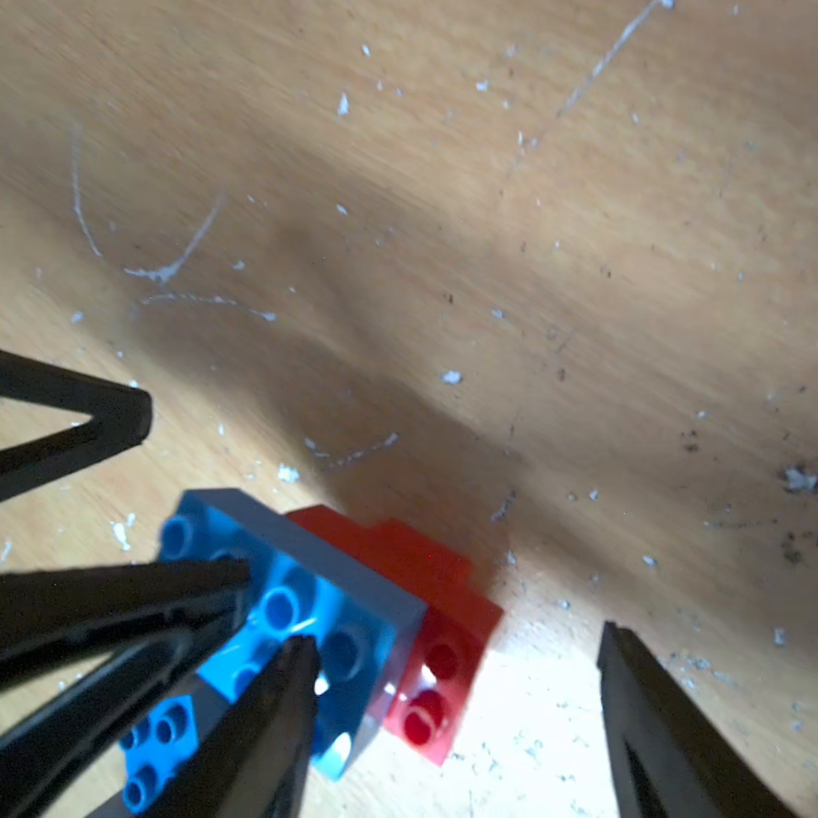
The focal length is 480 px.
The gap between the jaw tips and the long light blue brick at pixel (302, 576) is about 3.5 centimeters.
